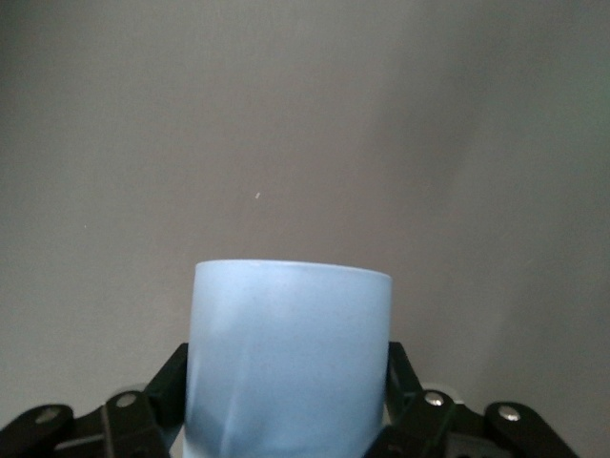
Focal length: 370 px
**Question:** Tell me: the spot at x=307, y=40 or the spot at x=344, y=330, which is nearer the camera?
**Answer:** spot at x=344, y=330

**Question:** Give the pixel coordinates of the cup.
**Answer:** x=289, y=358

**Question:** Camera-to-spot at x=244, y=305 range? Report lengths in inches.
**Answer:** 4.3

